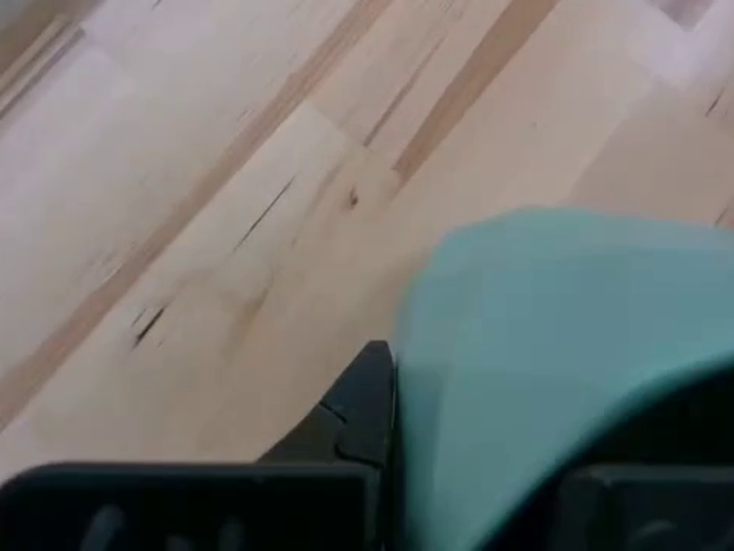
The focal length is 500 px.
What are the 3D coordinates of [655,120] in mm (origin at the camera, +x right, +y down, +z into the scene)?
(101, -55, 174)

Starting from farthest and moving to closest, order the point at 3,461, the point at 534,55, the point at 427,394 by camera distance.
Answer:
the point at 534,55
the point at 3,461
the point at 427,394

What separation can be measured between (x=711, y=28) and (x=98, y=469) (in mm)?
232

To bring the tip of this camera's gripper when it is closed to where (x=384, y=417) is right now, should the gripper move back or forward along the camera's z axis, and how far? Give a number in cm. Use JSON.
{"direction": "back", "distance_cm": 3.9}

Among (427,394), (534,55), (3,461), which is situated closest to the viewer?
(427,394)

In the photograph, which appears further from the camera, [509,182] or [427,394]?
[509,182]

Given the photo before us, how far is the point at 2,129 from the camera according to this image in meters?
0.153

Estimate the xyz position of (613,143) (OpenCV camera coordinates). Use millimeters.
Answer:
(85, -46, 172)

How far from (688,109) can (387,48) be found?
10.9 centimetres

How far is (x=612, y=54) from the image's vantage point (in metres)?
0.177

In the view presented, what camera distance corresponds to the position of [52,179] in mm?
152

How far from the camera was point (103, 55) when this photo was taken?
0.159 m

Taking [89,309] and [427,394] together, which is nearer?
[427,394]

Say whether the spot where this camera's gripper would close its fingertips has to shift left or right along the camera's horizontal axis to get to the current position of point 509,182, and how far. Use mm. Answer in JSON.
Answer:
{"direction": "right", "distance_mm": 39}

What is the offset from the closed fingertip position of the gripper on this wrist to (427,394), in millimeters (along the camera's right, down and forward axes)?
(1, 0, -26)

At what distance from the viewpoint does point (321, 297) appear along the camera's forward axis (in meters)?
0.154

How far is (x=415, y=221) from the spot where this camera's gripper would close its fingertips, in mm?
64

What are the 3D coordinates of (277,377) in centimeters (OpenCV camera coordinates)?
(-2.7, 3.1, 14.9)

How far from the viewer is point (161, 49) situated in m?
0.161

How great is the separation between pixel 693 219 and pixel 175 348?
0.176 metres

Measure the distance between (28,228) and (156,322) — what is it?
49 mm

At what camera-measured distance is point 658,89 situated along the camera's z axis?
17.6 centimetres

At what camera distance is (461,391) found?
78mm

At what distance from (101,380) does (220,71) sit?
0.104m

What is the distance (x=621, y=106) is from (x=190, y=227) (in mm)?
152

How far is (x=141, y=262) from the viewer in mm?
151
